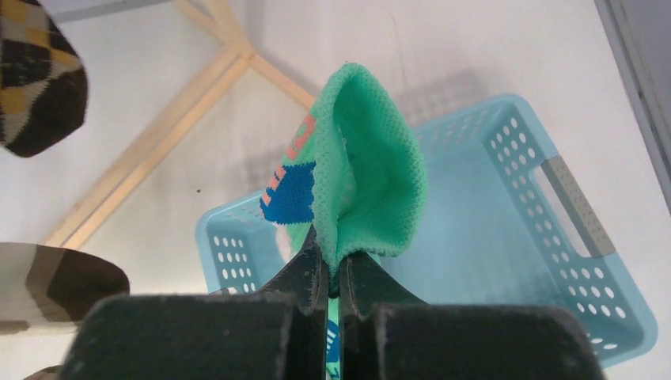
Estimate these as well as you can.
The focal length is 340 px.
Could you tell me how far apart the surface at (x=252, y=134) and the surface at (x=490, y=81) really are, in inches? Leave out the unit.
10.4

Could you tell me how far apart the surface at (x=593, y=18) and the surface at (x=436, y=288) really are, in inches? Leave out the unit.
13.0

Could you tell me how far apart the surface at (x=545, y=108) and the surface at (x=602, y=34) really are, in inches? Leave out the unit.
4.0

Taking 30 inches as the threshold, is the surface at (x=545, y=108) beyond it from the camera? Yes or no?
No.

